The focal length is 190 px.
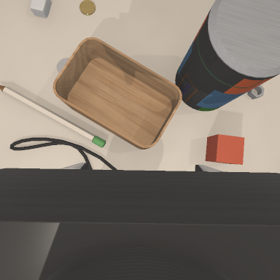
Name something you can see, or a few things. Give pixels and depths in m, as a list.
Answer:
- nut (259, 90): 0.244 m
- tray (117, 92): 0.235 m
- coin (87, 7): 0.244 m
- can (239, 50): 0.132 m
- block (225, 149): 0.207 m
- pencil (52, 116): 0.222 m

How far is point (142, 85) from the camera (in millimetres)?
237

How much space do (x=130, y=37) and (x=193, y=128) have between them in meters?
0.14

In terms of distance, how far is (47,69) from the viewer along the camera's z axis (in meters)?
0.24

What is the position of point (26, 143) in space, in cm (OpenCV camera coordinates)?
(-13.2, 0.4, 22.6)

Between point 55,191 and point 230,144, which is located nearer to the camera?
point 55,191

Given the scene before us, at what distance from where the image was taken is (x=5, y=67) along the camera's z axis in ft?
0.77

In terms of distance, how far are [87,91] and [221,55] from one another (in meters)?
0.16

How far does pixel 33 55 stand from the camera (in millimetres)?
236

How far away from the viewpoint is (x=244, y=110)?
244 millimetres

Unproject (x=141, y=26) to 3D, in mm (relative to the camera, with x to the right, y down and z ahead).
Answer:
(3, -146, 247)

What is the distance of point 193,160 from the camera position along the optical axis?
235mm

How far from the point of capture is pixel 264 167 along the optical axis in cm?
23.9

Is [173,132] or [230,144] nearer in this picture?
[230,144]

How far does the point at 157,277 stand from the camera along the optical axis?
0.03 m

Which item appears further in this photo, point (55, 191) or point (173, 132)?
point (173, 132)

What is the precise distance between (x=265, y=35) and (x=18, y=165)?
0.876ft
